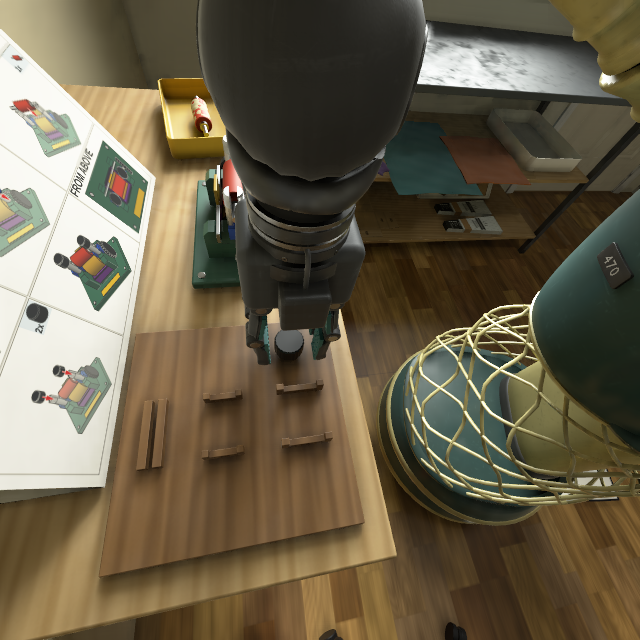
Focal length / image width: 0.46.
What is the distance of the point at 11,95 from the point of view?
30.4cm

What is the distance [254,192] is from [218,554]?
279 millimetres

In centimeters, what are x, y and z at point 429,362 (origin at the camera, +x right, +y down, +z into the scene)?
(36.3, 14.1, 103.6)

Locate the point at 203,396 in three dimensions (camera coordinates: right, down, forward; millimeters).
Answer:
(-111, 73, 299)

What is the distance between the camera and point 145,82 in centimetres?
120.9

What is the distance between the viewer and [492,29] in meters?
1.228

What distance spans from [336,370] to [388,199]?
1.462m

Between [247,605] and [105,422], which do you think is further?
[247,605]

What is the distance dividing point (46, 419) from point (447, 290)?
1524mm

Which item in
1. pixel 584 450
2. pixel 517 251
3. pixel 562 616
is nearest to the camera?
pixel 584 450

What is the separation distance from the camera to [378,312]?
4.549 ft

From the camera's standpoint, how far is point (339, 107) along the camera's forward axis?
4.09 inches

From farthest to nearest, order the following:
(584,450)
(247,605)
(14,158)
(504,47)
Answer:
1. (504,47)
2. (247,605)
3. (584,450)
4. (14,158)

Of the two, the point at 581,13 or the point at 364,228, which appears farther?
the point at 364,228

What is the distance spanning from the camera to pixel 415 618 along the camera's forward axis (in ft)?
2.830

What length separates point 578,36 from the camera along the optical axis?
411 millimetres

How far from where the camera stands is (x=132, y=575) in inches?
9.55

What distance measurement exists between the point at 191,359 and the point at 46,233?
0.574 ft

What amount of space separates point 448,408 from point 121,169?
977 millimetres

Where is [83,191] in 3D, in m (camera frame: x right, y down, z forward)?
(-0.261, -0.142, 0.344)

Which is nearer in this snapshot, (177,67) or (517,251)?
(177,67)

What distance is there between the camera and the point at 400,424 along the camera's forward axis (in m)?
0.951

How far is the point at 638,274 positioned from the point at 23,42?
1.012 m
